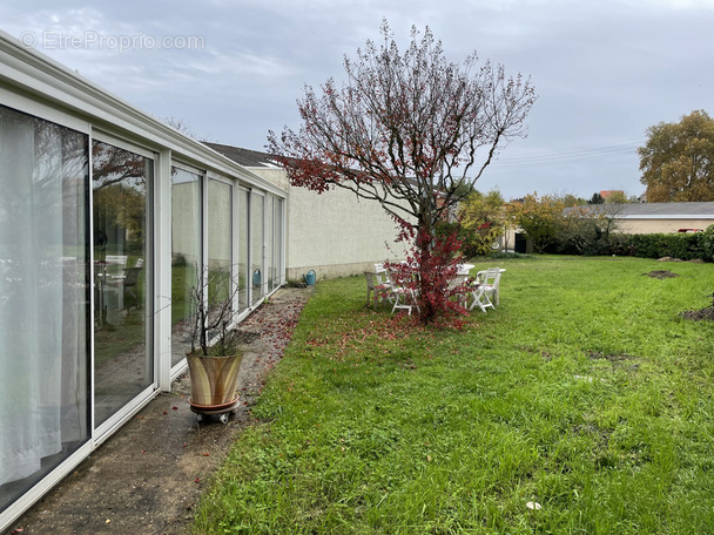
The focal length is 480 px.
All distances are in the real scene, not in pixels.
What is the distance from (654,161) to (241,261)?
1827 inches

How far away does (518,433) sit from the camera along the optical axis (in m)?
3.61

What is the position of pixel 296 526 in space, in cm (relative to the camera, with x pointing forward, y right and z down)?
(252, -32, 137)

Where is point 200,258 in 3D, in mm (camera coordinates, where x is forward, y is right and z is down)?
(5848, -1923, -108)

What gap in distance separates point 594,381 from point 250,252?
6422 mm

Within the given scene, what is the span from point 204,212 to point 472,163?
5.03m

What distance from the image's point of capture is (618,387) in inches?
185

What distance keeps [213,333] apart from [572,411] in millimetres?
4369

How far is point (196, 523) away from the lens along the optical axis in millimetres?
2543

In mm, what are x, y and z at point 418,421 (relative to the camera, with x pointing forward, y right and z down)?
(3891, 503, 1260)

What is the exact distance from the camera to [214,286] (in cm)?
643

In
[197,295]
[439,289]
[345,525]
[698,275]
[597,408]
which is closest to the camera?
[345,525]

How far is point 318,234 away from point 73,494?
1232cm

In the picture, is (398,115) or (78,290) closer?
(78,290)

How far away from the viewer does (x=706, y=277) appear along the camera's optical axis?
46.1ft

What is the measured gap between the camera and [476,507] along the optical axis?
2.69 meters

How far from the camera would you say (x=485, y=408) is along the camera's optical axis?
4117 millimetres

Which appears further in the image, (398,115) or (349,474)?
(398,115)

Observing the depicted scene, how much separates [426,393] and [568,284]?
10463 mm

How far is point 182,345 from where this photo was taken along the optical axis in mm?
5289

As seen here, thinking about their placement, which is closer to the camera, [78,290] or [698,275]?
[78,290]

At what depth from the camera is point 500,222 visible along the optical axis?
2598 centimetres

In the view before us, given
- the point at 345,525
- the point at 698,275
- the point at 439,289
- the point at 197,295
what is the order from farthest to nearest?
the point at 698,275, the point at 439,289, the point at 197,295, the point at 345,525
